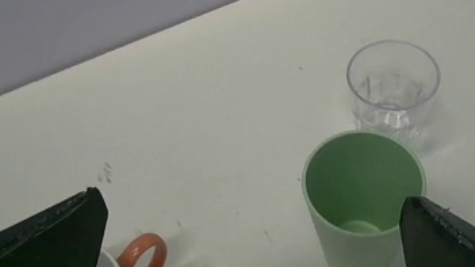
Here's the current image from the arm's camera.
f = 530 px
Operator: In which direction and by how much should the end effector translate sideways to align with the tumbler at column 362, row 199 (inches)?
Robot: right 3.3
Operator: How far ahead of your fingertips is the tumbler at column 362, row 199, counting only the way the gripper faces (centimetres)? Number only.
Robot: 17.6
